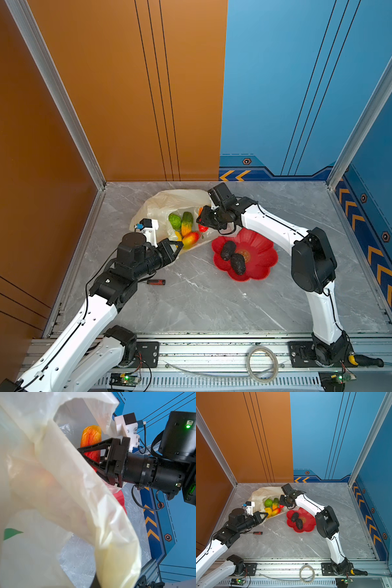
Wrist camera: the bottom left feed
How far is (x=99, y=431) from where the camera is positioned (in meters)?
0.234

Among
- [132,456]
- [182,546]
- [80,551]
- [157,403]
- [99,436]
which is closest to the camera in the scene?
[132,456]

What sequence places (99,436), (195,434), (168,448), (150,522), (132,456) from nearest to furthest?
(195,434), (168,448), (132,456), (99,436), (150,522)

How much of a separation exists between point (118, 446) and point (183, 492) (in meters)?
0.134

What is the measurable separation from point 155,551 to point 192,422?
0.783 m

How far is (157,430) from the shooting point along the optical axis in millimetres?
671

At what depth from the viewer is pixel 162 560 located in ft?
2.219

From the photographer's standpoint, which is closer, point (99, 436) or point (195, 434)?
point (195, 434)

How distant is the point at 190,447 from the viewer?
0.466ft

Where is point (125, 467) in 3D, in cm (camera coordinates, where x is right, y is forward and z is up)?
(5.0, 19.7, 3.9)

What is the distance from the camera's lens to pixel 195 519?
58.5 cm

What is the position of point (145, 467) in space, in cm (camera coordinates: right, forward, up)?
(8.5, 18.6, 3.8)

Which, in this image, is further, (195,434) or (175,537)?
(175,537)

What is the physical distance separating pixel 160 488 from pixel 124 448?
96 millimetres

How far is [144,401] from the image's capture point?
0.509 metres

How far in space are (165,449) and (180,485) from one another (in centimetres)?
6.4

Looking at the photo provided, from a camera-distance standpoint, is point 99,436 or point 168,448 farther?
point 99,436

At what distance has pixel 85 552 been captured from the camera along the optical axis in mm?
338

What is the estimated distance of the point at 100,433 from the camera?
23.6 centimetres

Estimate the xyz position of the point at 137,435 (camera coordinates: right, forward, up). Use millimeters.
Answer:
(87, 233, 114)

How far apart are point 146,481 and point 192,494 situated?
7.0 centimetres

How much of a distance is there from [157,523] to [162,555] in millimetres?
185

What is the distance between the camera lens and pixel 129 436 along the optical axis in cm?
23.0
